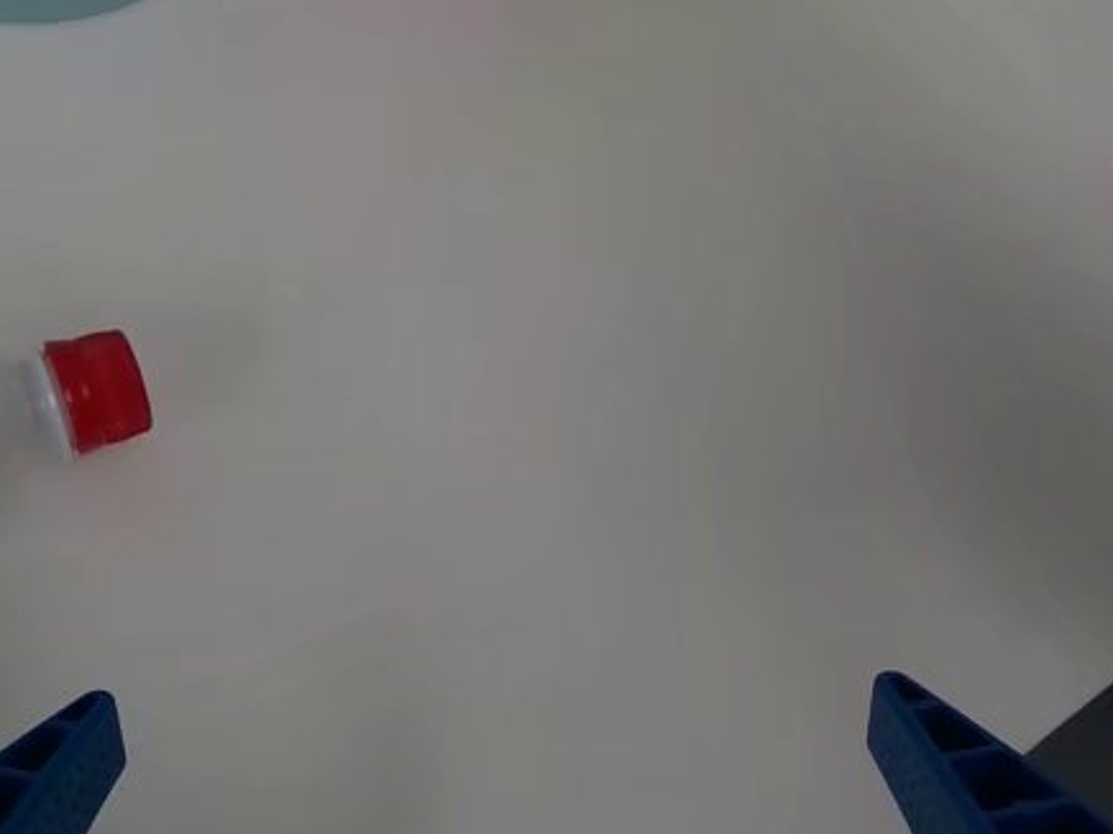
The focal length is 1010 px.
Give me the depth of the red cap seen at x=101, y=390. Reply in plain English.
The red cap seen at x=101, y=390 sits 10.2 inches from the camera.
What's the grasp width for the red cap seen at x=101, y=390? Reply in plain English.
For the red cap seen at x=101, y=390, the width is 0.8 inches.
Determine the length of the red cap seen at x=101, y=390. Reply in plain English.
The true length of the red cap seen at x=101, y=390, not its pixel size, is 1.1 inches.
